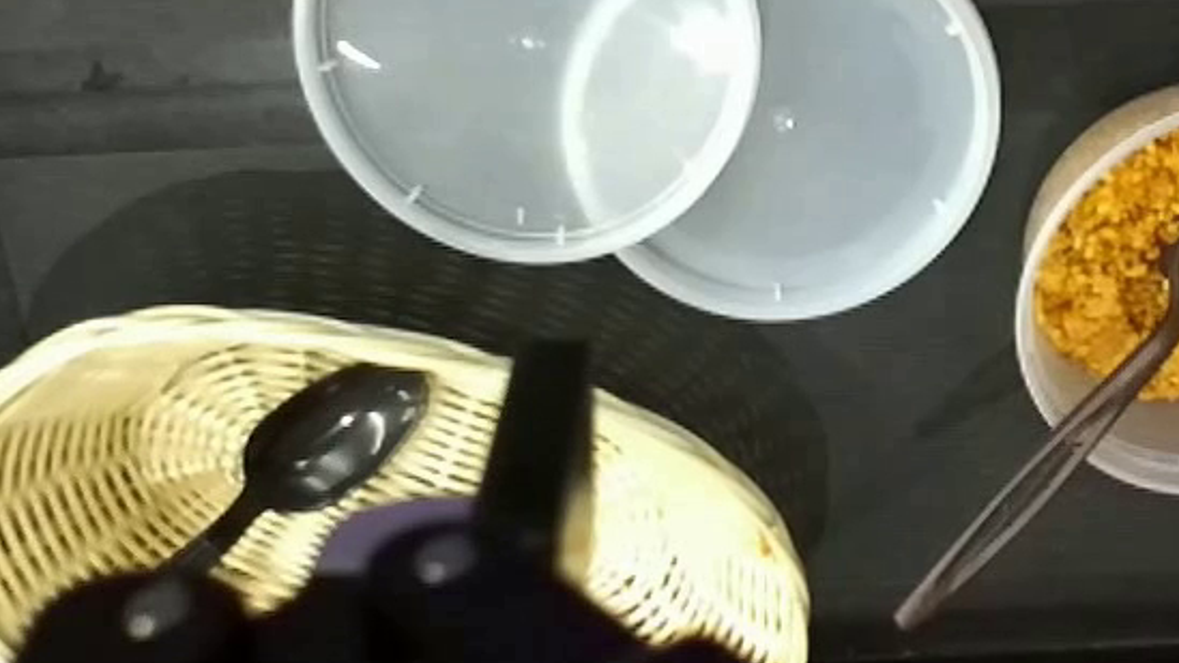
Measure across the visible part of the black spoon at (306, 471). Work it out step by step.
Real size ≈ 3.1 cm
Edge pixels: (269, 415), (328, 504)
Size in the image = √((328 − 269)² + (504 − 415)²) = 107 px
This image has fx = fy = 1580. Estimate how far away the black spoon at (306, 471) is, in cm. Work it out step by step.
Distance from the camera = focal length × real size ÷ size in the image = 1580 × 3.1 ÷ 107 = 45.8 cm
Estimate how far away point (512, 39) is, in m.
0.412
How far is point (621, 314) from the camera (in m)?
0.456
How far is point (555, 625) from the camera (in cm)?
10.6
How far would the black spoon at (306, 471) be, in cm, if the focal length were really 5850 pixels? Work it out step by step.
Distance from the camera = focal length × real size ÷ size in the image = 5850 × 3.1 ÷ 107 = 169.5 cm
